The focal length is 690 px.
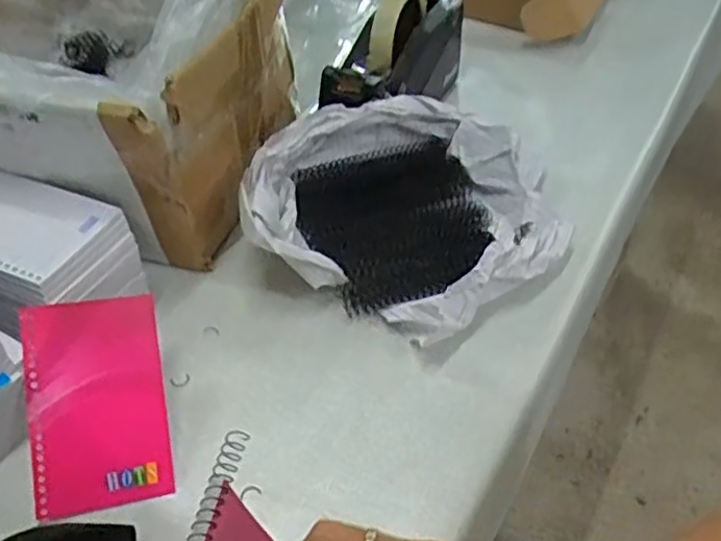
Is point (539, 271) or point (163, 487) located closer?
point (163, 487)

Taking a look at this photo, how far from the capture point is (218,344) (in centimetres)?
52.4

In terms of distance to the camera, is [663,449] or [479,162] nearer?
[479,162]

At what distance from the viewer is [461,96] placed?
2.676ft

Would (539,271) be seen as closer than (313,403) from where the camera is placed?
No

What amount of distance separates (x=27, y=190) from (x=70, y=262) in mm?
91

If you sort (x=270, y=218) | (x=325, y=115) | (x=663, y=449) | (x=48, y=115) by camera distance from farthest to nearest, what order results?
(x=663, y=449)
(x=325, y=115)
(x=270, y=218)
(x=48, y=115)

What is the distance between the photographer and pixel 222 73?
1.777 ft

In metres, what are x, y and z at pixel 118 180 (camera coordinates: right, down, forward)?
(-0.176, -0.065, 0.518)

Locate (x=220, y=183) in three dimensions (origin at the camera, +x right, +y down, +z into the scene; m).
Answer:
(-0.114, -0.070, 0.576)

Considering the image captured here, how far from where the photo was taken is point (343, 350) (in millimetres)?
512

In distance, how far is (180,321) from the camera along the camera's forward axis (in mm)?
537

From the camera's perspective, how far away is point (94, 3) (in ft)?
2.318

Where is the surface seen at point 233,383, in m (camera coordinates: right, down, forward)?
(-0.090, 0.081, 0.498)

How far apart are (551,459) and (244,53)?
1114 mm

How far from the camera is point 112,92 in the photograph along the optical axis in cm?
46.1

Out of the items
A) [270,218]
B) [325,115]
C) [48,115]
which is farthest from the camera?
[325,115]

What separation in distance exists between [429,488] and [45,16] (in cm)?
58.3

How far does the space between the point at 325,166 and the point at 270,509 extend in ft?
1.019

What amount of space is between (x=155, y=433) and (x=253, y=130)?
0.281m

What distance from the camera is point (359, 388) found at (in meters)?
0.486

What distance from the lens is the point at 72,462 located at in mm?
432

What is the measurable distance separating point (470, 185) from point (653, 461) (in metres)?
0.994
